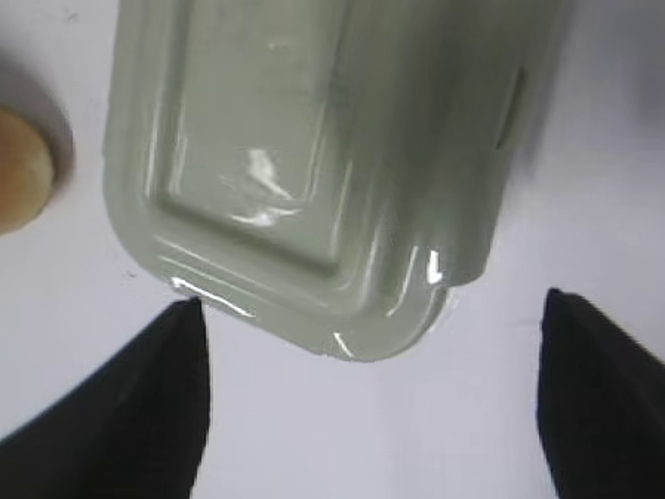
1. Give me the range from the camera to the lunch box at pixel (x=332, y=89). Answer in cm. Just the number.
15.8
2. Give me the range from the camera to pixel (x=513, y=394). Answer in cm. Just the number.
22.3
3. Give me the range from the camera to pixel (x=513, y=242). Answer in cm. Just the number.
20.9
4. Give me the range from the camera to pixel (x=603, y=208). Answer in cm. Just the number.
19.4
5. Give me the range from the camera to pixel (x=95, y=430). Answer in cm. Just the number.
8.3
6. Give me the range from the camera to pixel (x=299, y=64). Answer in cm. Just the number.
16.1
